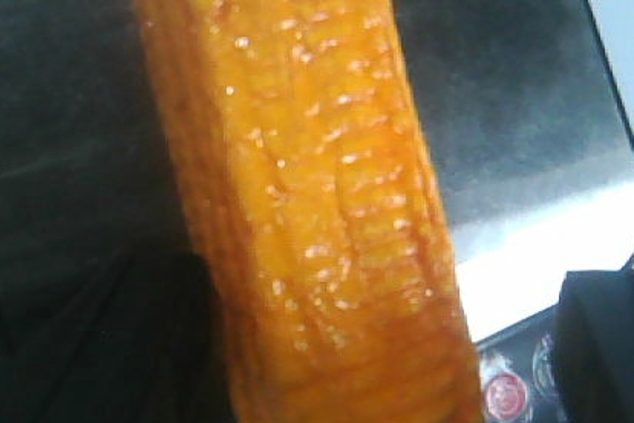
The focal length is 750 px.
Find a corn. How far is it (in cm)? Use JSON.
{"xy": [313, 210], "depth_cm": 10.5}
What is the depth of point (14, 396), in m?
0.078
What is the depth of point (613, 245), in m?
0.172
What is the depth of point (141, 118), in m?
0.138
